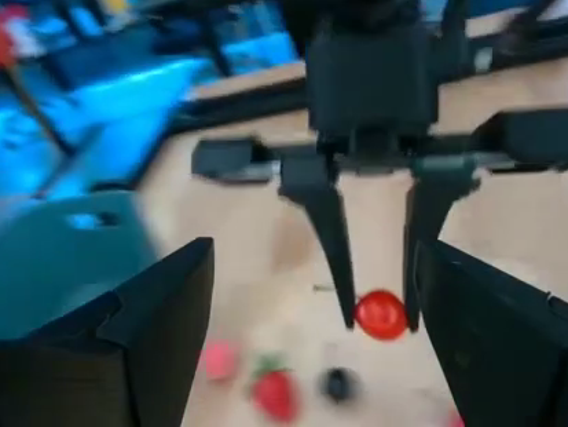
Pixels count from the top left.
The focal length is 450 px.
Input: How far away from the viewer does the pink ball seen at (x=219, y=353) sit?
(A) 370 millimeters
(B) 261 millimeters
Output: A
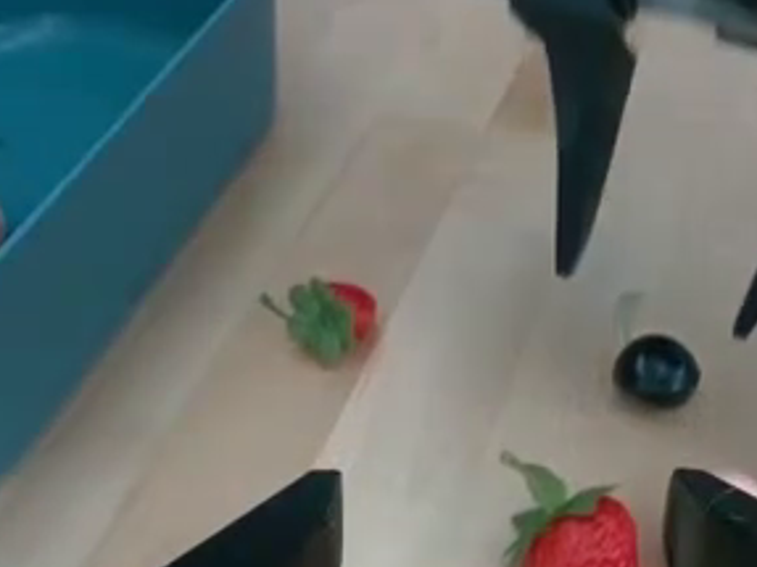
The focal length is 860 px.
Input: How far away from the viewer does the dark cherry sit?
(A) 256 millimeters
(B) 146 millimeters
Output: A
